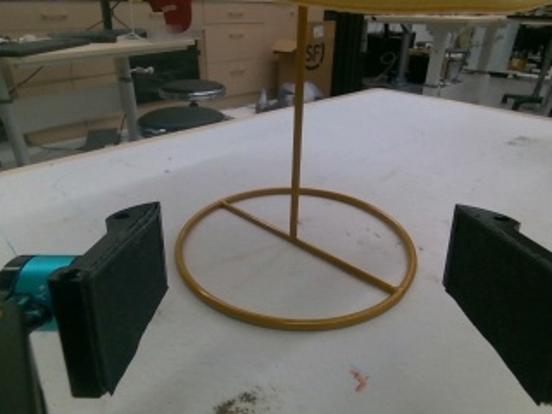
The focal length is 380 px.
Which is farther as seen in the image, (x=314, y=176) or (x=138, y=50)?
(x=138, y=50)

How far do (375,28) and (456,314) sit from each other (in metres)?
3.32

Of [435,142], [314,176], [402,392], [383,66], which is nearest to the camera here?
[402,392]

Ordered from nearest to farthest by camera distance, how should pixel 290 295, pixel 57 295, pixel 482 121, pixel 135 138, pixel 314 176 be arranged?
pixel 57 295 → pixel 290 295 → pixel 314 176 → pixel 482 121 → pixel 135 138

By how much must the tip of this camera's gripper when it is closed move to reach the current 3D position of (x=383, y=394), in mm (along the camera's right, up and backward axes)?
(39, -73, -47)

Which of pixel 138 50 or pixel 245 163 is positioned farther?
pixel 138 50

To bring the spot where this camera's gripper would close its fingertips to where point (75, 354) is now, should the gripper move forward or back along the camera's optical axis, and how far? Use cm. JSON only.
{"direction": "back", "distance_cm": 4.6}

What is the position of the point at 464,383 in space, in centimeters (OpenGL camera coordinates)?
(8.4, -7.8, -16.6)

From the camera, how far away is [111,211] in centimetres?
29.6

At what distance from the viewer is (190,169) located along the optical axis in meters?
0.37

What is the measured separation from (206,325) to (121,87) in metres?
1.91

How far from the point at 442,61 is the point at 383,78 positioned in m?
1.18

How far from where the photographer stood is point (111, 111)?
185.9 cm

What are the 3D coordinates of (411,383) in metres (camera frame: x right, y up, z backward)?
(0.060, -0.078, -0.166)

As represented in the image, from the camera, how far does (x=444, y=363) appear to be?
0.18 metres

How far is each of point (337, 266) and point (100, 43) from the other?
1.66m

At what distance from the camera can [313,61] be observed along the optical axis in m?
2.74

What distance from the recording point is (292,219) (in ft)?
0.83

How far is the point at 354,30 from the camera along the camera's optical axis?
1.99 metres

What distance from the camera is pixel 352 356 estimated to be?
7.03 inches

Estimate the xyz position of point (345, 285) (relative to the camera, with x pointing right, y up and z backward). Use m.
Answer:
(0.041, -0.046, -0.222)

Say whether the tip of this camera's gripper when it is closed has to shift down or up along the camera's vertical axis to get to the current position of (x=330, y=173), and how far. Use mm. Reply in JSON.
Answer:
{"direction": "up", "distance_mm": 40}

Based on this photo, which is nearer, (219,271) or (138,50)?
(219,271)

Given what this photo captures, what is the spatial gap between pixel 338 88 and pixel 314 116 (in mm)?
1741

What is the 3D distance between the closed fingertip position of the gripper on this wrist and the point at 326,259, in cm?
13.4

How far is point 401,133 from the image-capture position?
0.49 meters

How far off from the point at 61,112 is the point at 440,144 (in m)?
1.74
